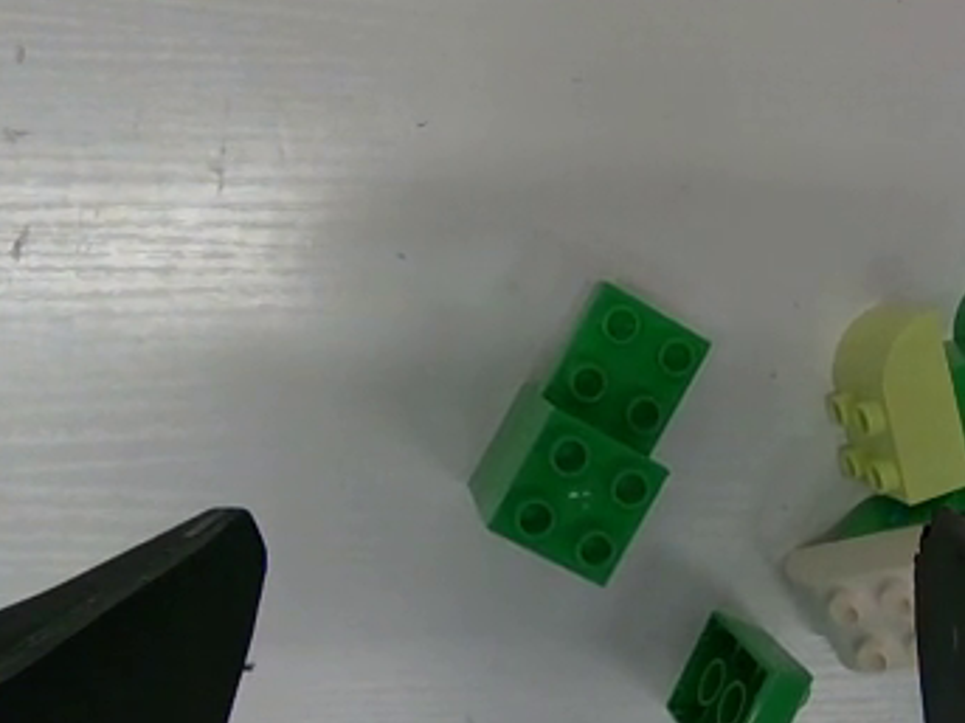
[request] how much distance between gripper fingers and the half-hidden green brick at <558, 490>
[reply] 0.099 metres
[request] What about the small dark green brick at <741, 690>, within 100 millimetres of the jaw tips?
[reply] no
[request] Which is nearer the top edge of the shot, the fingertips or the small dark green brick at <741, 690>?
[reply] the fingertips
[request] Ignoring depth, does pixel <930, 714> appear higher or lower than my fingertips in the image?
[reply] lower
